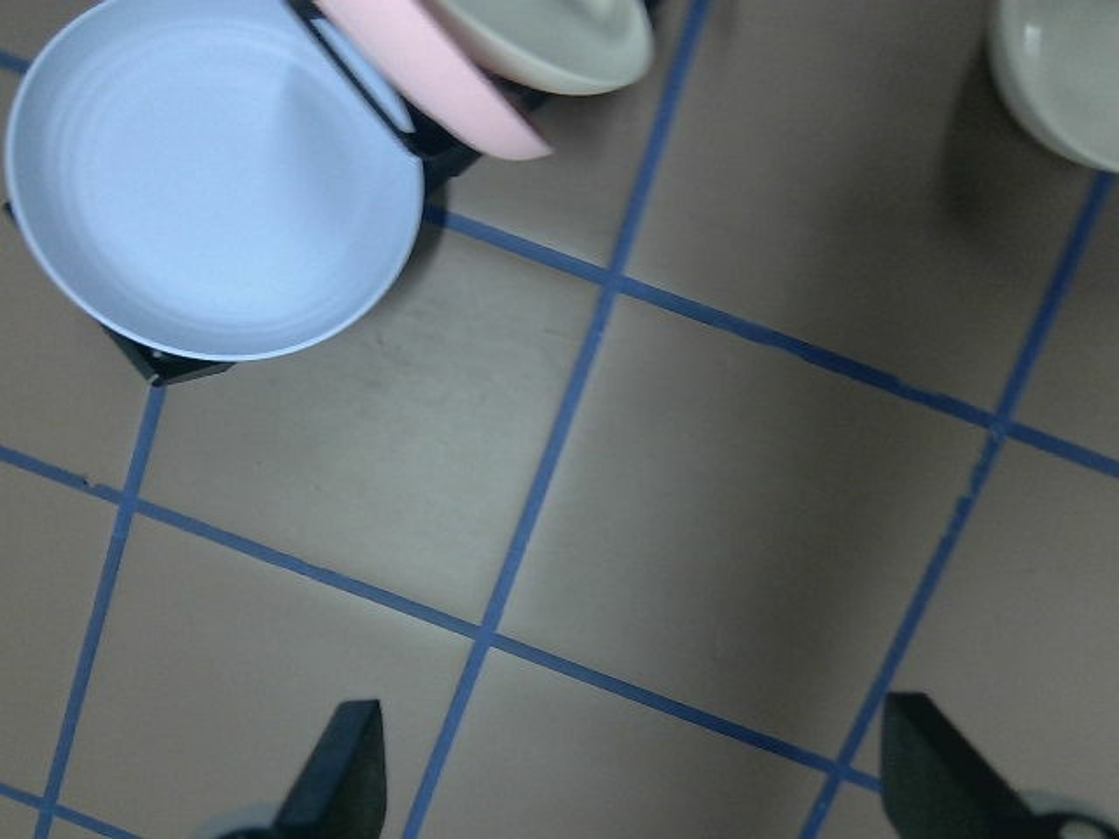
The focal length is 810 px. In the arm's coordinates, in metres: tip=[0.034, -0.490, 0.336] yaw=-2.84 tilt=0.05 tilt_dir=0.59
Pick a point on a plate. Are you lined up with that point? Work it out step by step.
Plate: pixel (215, 196)
Going straight down, the gripper lands at: (617, 443)
Gap right in the picture ~ -0.230 m
Gap up in the picture ~ 0.151 m
Picture right, in the arm's axes = (cos(yaw), sin(yaw)) = (cos(-2.84), sin(-2.84)) = (-0.955, -0.297)
Picture up, in the arm's axes = (-sin(yaw), cos(yaw)) = (0.297, -0.955)
Move = gap right * picture right + gap up * picture up = -0.230 * (-0.955, -0.297) + 0.151 * (0.297, -0.955) = (0.264, -0.076) m
Target = tip + move = (0.034, -0.490) + (0.264, -0.076) = (0.298, -0.566) m
Distance to move = sqrt(0.264**2 + (-0.076)**2) = 0.275 m
Lined up (within 0.02 m)? 0.275 >= 0.02, so no
